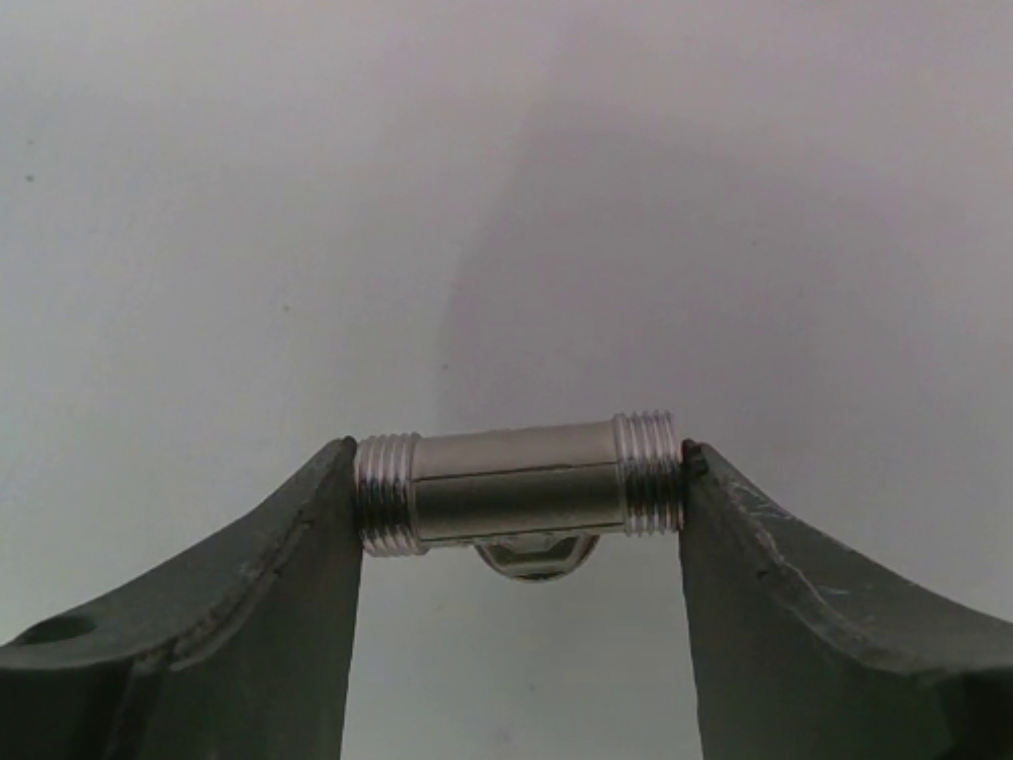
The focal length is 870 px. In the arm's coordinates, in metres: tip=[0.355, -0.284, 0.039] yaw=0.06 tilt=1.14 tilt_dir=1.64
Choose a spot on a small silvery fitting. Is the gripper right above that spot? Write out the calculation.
Small silvery fitting: pixel (513, 491)
Going straight down, the gripper lands at: (523, 465)
Error right in the image ≈ -0.001 m
Error up in the image ≈ -0.006 m
Image right, in the arm's axes = (cos(yaw), sin(yaw)) = (cos(0.06), sin(0.06)) = (0.998, 0.060)
Image up, in the arm's axes = (-sin(yaw), cos(yaw)) = (-0.060, 0.998)
Move = error right × image right + error up × image up = -0.001 × (0.998, 0.060) + (-0.006) × (-0.060, 0.998) = (-0.001, -0.006) m
Target = tip + move = (0.355, -0.284) + (-0.001, -0.006) = (0.354, -0.290) m
Distance to move = √((-0.001)² + (-0.006)²) = 0.006 m
Lined up (within 0.02 m)? 0.006 < 0.02, so yes
